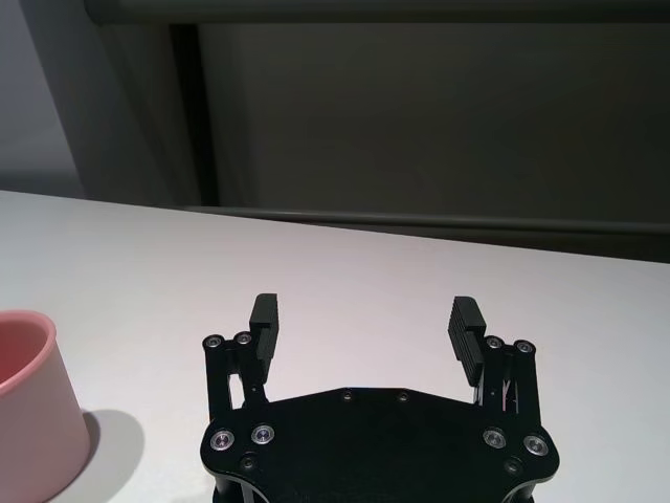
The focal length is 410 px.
depth of the cup at pixel (30, 410) - 7.3 in
range offset pixel (229, 310) behind pixel (196, 405) - 3.3 in
estimated 3D distance, the cup at pixel (30, 410) to pixel (232, 307) - 6.9 in
Distance (pixel (500, 276), pixel (468, 45)) - 22.7 in
camera range to pixel (624, 102) - 31.1 in
estimated depth of pixel (232, 307) - 13.8 in
